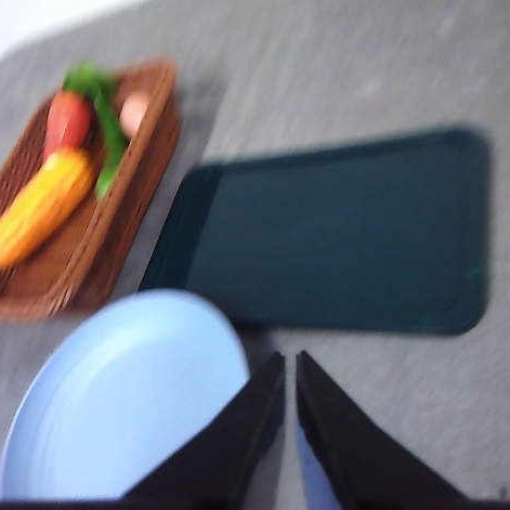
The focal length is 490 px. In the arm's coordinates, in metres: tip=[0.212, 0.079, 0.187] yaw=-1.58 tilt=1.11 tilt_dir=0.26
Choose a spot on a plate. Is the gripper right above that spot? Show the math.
Plate: at (151, 368)
Spot straight below the gripper: (448, 499)
Error right in the image ≈ -0.196 m
Error up in the image ≈ 0.103 m
Image right, in the arm's axes = (cos(yaw), sin(yaw)) = (cos(-1.58), sin(-1.58)) = (-0.009, -1.000)
Image up, in the arm's axes = (-sin(yaw), cos(yaw)) = (1.000, -0.009)
Move = error right × image right + error up × image up = -0.196 × (-0.009, -1.000) + 0.103 × (1.000, -0.009) = (0.105, 0.195) m
Target = tip + move = (0.212, 0.079) + (0.105, 0.195) = (0.317, 0.274) m
Length of the move = √(0.105² + 0.195²) = 0.221 m
Lined up (within 0.02 m)? 0.221 ≥ 0.02, so no
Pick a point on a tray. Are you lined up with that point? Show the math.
Tray: at (70, 274)
Spot straight below the gripper: (448, 499)
Error right in the image ≈ -0.231 m
Error up in the image ≈ 0.160 m
Image right, in the arm's axes = (cos(yaw), sin(yaw)) = (cos(-1.58), sin(-1.58)) = (-0.009, -1.000)
Image up, in the arm's axes = (-sin(yaw), cos(yaw)) = (1.000, -0.009)
Move = error right × image right + error up × image up = -0.231 × (-0.009, -1.000) + 0.160 × (1.000, -0.009) = (0.162, 0.230) m
Target = tip + move = (0.212, 0.079) + (0.162, 0.230) = (0.374, 0.309) m
Length of the move = √(0.162² + 0.230²) = 0.281 m
Lined up (within 0.02 m)? 0.281 ≥ 0.02, so no
